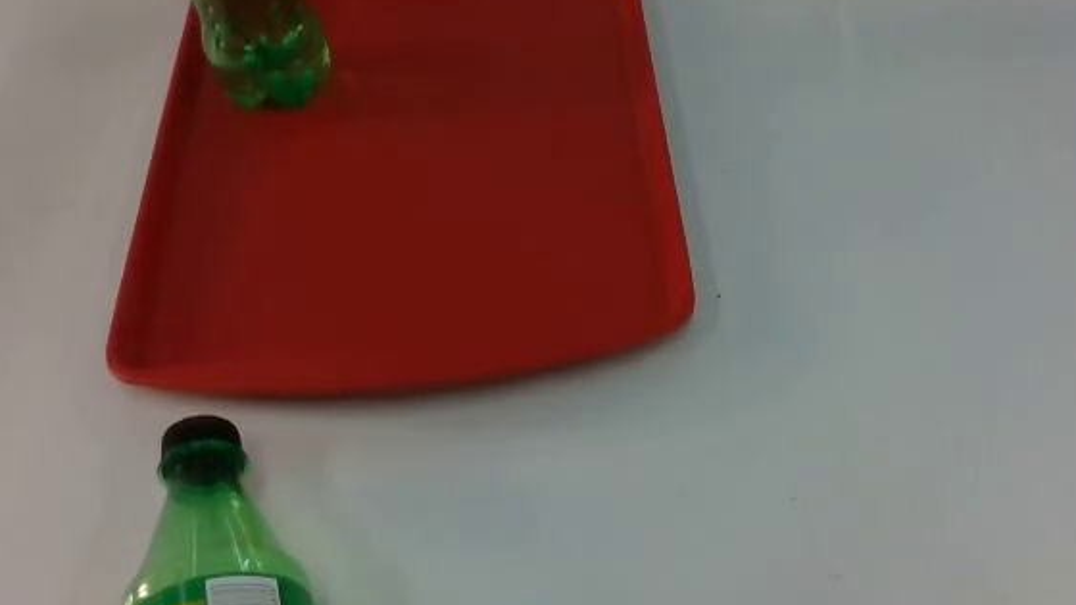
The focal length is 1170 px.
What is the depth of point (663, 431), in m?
0.485
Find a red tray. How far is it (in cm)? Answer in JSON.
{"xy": [462, 217], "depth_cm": 57.3}
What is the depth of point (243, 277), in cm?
55.3
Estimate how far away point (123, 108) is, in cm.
64.6
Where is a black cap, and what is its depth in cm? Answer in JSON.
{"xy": [193, 429], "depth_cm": 44.4}
